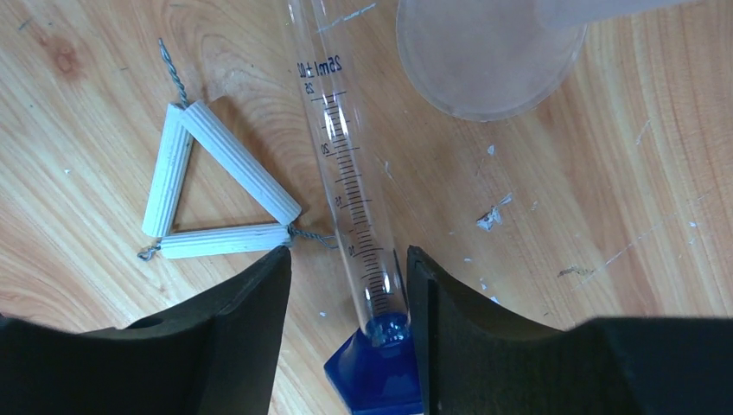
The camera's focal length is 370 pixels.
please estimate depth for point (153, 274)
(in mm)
Approximately 168 millimetres

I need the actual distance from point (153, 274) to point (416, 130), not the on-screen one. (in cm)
Approximately 13.3 centimetres

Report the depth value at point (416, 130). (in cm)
Approximately 13.9 centimetres

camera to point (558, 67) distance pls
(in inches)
Approximately 5.1 inches

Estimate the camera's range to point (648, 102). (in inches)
Approximately 5.2 inches

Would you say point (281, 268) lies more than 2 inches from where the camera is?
Yes

